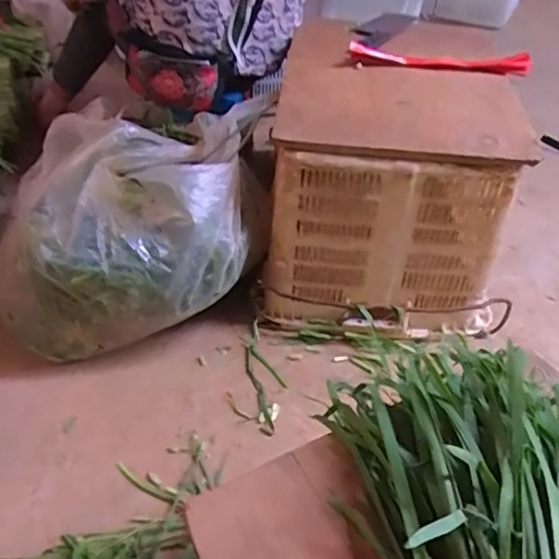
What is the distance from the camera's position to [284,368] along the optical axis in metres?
1.088

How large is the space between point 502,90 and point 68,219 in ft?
2.629

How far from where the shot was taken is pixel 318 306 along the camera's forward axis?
1117 mm

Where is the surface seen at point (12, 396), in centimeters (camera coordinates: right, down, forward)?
(-48.3, 21.2, 102.3)

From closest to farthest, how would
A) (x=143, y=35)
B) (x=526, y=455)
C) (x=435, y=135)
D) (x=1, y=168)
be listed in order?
(x=526, y=455), (x=435, y=135), (x=143, y=35), (x=1, y=168)

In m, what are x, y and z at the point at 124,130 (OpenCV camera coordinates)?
(-0.272, -0.263, 0.995)

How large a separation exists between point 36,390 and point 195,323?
0.319 meters

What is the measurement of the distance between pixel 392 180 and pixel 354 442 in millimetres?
518

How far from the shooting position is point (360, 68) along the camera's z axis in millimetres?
1151

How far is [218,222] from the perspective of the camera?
38.58 inches

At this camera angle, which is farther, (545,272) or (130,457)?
(545,272)

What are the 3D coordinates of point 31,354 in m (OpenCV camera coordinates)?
(-0.467, 0.140, 1.063)

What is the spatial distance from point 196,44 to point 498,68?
0.618 m

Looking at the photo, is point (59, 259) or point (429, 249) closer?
point (59, 259)

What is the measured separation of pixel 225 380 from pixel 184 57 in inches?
27.24

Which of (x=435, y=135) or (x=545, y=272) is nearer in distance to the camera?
(x=435, y=135)

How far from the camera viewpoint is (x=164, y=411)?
0.977 m

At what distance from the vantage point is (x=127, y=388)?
1015 mm

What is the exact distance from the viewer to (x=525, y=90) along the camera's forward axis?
176.9cm

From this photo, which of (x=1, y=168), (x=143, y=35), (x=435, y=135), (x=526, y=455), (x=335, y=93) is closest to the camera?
(x=526, y=455)

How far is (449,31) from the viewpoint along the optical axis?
50.71 inches

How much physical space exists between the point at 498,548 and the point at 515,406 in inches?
4.55

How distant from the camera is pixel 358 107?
1.029 metres
